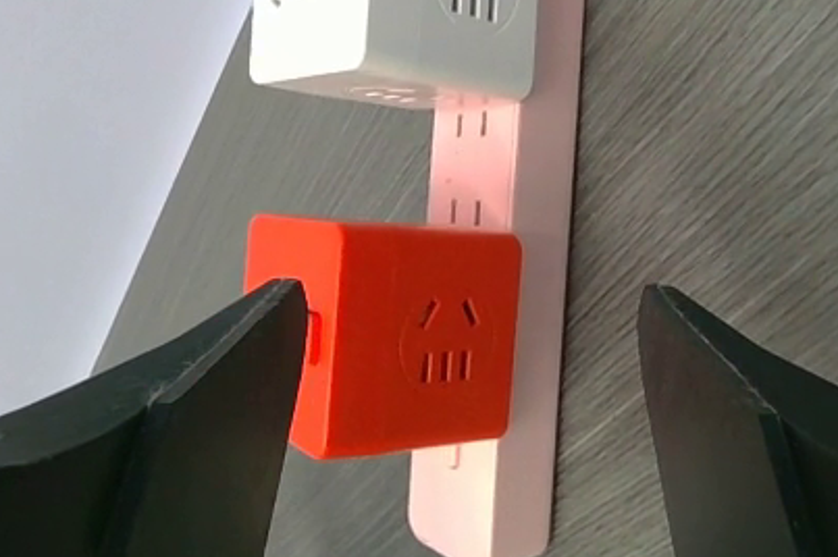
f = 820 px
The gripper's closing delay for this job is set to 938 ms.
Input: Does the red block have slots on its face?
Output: Yes, it does.
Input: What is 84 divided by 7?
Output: It is 12.
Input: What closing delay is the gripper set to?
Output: 938 ms
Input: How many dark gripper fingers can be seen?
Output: There are two dark gripper fingers in view.
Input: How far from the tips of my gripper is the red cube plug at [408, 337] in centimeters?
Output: 6.6
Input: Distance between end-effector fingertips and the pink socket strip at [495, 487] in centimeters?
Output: 11.3
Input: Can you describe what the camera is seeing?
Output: A red cube-shaped plug adapter and a white one sit on a pale pink power strip on a grey, streaked surface, with two dark gripper fingers at the lower edges of the view.
